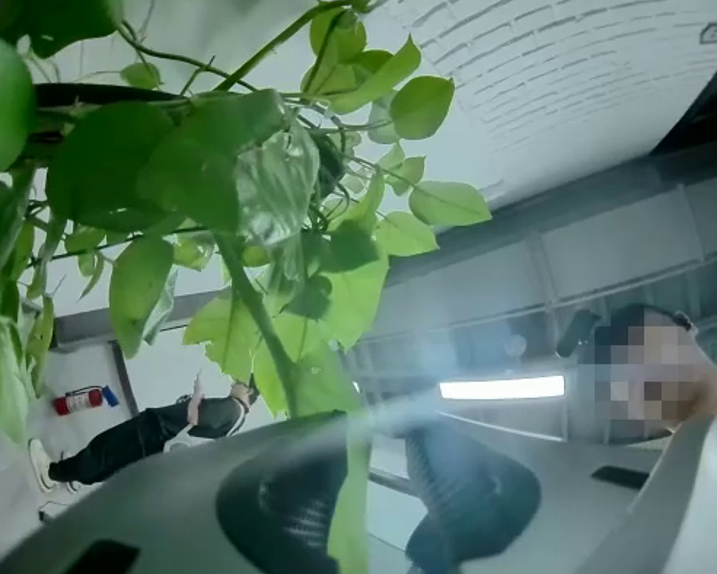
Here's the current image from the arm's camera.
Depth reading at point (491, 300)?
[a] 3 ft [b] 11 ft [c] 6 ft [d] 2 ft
[c]

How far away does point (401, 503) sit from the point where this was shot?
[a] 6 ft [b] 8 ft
[a]

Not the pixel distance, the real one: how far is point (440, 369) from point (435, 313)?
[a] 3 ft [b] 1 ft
[a]

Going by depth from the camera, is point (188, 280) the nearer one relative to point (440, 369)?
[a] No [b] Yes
[b]

